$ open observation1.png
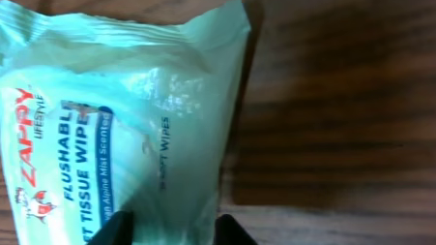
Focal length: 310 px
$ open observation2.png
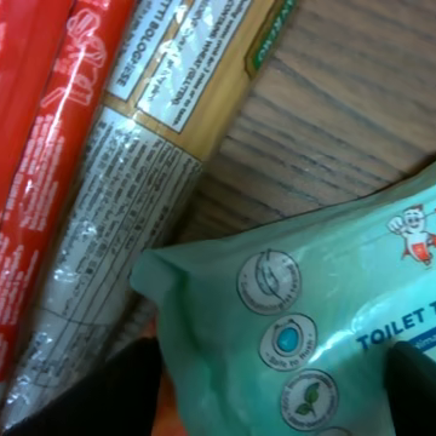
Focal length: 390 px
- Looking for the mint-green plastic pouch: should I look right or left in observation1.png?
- left
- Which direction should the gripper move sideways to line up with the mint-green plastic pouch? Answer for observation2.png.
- right
